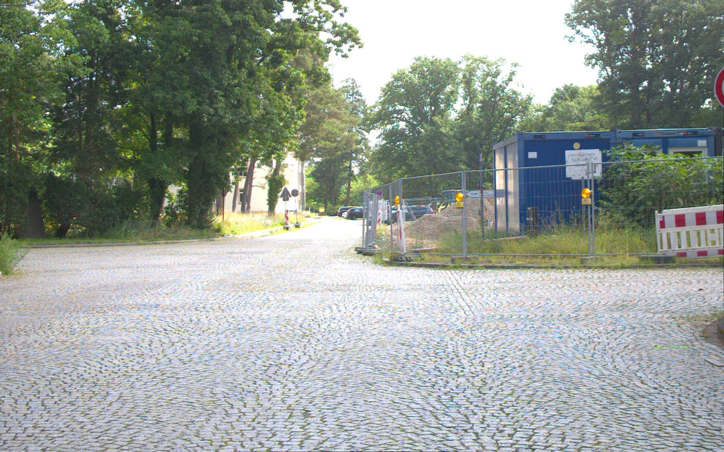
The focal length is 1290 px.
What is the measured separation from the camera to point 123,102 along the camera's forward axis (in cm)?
6298

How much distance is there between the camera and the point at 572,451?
7.87 m

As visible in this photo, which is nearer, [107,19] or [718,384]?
[718,384]

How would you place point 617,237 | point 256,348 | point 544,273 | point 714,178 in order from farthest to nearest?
point 714,178, point 617,237, point 544,273, point 256,348

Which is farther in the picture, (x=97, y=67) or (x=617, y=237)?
(x=97, y=67)

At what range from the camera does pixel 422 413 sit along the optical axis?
9.29 metres

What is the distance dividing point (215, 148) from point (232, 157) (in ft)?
3.96

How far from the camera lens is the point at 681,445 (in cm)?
822

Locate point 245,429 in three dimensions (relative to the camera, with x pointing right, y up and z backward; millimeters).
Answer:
(-756, -1377, -8588)

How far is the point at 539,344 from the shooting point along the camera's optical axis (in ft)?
45.3

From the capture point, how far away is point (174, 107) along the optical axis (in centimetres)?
5957

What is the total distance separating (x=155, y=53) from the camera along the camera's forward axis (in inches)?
2537

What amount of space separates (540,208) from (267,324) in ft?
53.5

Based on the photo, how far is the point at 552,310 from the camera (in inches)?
704

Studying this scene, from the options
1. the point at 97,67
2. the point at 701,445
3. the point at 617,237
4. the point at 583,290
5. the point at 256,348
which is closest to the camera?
the point at 701,445

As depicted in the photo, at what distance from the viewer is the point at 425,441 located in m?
8.19

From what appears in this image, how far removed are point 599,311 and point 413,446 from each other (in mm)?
10152

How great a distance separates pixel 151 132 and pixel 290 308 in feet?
175

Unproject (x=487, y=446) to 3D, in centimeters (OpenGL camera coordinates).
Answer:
(79, -139, -798)

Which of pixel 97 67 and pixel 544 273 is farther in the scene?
pixel 97 67

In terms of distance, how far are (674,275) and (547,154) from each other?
946cm

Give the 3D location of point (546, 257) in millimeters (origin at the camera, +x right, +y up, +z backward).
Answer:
(4115, -790, -28351)

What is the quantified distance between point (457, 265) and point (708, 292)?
8895 mm
